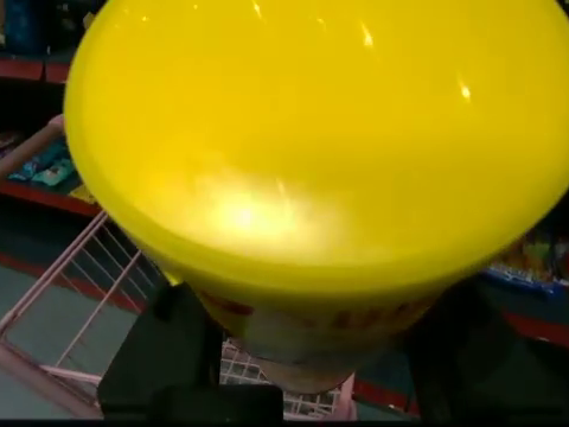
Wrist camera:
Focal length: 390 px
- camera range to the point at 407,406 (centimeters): 102
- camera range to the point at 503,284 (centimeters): 78
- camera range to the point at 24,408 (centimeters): 128
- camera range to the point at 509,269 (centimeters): 78
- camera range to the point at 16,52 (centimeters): 88
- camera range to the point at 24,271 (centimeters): 169
